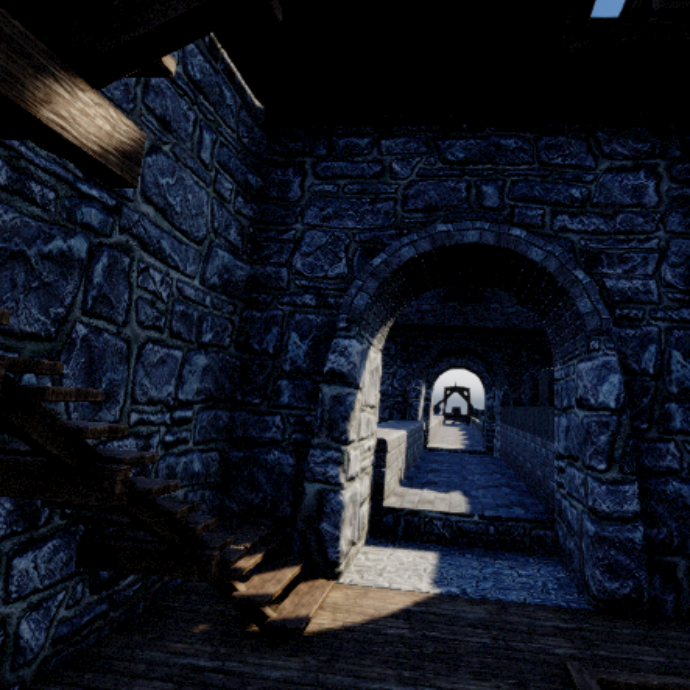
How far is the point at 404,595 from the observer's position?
5724mm

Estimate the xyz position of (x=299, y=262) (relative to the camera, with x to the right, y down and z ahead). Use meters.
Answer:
(-0.59, -1.13, 6.69)

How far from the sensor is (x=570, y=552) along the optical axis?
21.0ft

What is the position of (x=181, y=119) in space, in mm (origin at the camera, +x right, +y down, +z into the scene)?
(-1633, -2289, 5027)

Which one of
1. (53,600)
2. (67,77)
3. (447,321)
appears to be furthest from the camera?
(447,321)

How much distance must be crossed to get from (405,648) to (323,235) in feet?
15.3

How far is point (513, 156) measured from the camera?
20.4ft

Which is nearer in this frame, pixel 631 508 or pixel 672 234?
pixel 631 508

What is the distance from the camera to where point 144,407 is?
490cm

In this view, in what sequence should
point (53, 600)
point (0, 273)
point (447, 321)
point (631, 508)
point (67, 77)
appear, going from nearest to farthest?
point (67, 77) < point (0, 273) < point (53, 600) < point (631, 508) < point (447, 321)

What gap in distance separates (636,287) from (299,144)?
4860mm

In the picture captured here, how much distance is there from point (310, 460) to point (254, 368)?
1.39 metres

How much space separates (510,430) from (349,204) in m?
9.83

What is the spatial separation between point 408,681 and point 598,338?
397cm

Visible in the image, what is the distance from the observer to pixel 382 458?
8133 millimetres

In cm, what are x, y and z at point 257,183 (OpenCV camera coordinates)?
(-117, -221, 673)

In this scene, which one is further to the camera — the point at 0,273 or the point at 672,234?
the point at 672,234

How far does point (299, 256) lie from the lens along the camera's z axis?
670 cm

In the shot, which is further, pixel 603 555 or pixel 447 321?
pixel 447 321

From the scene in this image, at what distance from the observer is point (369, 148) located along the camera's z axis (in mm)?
6670

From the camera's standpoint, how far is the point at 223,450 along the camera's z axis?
6.39m

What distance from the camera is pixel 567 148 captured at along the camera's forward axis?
6.08 metres

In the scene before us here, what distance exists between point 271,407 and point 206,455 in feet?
3.03
